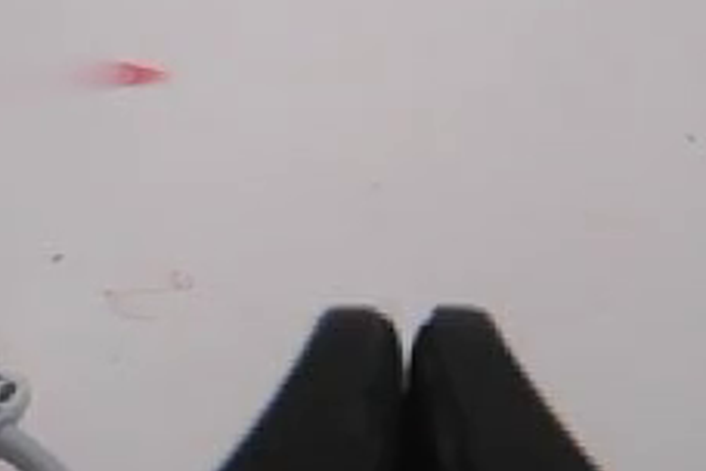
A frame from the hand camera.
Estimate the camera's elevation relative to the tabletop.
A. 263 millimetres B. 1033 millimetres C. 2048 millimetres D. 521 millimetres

A

